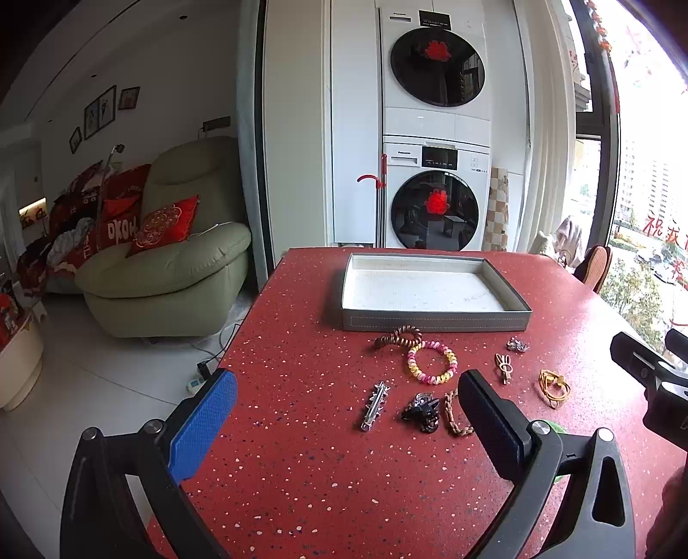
pixel (492, 131) camera range:
119.3 cm
distance from camera to pixel (434, 296):
44.2 cm
estimated depth of pixel (258, 252):
123.6 cm
